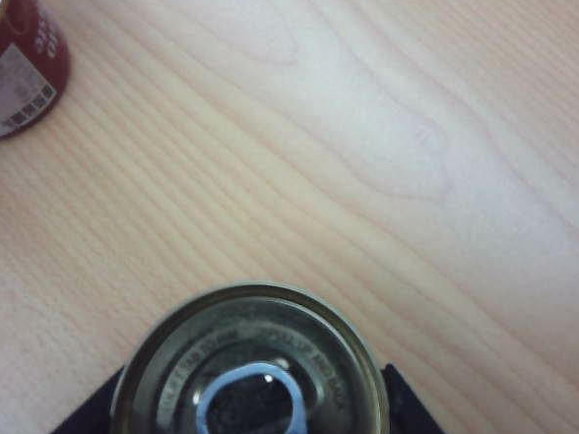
Checking the lid at (250, 368) against pixel (525, 371), the one with less depth is the lid at (250, 368).
The range from the camera to pixel (481, 231) is 13.8 cm.
The depth of pixel (571, 225) is 13.9 cm.
